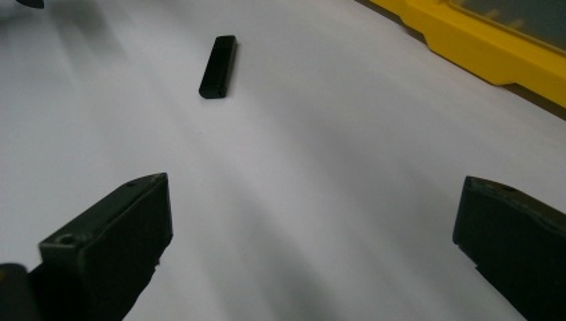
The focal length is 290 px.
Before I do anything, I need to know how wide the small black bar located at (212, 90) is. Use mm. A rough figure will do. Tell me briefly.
18 millimetres, roughly.
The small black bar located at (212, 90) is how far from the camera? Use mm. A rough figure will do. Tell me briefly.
The camera is 196 millimetres from the small black bar located at (212, 90).
